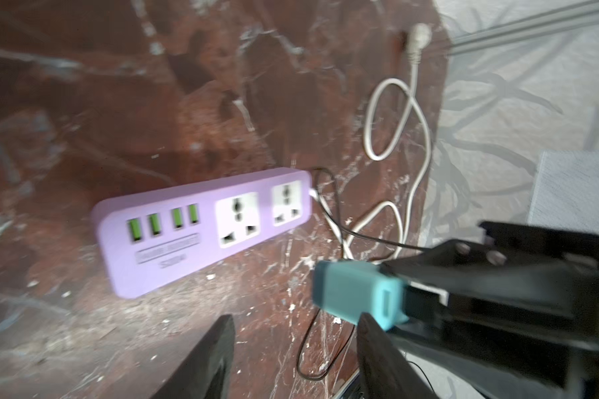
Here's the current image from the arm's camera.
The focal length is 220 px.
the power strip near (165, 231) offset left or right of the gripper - 7.7 centimetres left
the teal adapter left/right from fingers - 3.1 centimetres right
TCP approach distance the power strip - 4.8 centimetres
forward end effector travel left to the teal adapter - 2.4 centimetres
